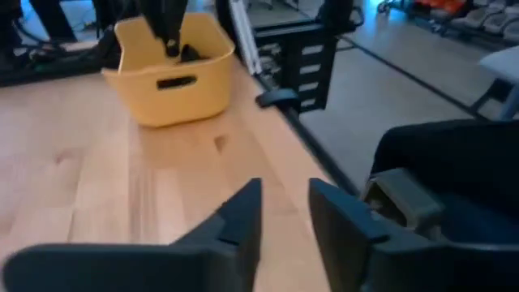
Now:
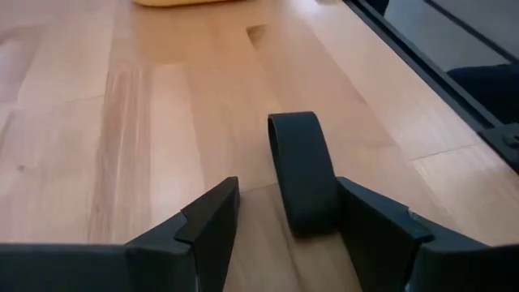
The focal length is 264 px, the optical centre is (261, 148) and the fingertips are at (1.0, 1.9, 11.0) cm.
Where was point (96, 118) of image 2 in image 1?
[124, 210]
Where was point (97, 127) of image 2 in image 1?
[126, 215]
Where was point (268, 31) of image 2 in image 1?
[228, 139]
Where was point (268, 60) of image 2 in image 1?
[227, 161]
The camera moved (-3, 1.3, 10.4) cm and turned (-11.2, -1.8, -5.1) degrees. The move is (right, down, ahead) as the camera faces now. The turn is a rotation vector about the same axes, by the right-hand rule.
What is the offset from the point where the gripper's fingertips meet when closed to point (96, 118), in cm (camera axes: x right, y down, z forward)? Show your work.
Match in image 1: (124, 210)
Lens distortion: small
With the camera's turn undone = (124, 210) rotated by (11.2, 1.8, 5.1) degrees = (135, 145)
Disparity in x = 135 - 96 = 39 px
Pixels from centre = 135 - 261 = -126 px
Depth = (focal length · move right - pixels from centre · move ahead) / disparity = (264 · (-3) - (-126) · 10.4) / 39 = (-792 - (-1310.4)) / 39 = 518.4 / 39 = 13.3 cm
Right of the camera = (x - centre x) · depth / focal length = (96 - 261) · 13.3 / 264 = -8.3 cm
Down from the camera = (y - centre y) · depth / focal length = (118 - 148) · 13.3 / 264 = -1.5 cm
From the fingertips = (right, down, depth) - fingertips = (-8.3, -1.5, 13.3) - (1.0, 1.9, 11.0) = (-9.3, -3.4, 2.3) cm
Between the fingers? no
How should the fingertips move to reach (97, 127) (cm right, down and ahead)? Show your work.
Match in image 1: (126, 215)
Lens distortion: small
With the camera's turn undone = (126, 215) rotated by (11.2, 1.8, 5.1) degrees = (137, 150)
Disparity in x = 137 - 97 = 40 px
Pixels from centre = 137 - 261 = -124 px
Depth = (focal length · move right - pixels from centre · move ahead) / disparity = (264 · (-3) - (-124) · 10.4) / 40 = (-792 - (-1289.6)) / 40 = 497.6 / 40 = 12.4 cm
Right of the camera = (x - centre x) · depth / focal length = (97 - 261) · 12.4 / 264 = -7.7 cm
Down from the camera = (y - centre y) · depth / focal length = (127 - 148) · 12.4 / 264 = -1.0 cm
From the fingertips = (right, down, depth) - fingertips = (-7.7, -1.0, 12.4) - (1.0, 1.9, 11.0) = (-8.7, -2.9, 1.4) cm
Between the fingers? no
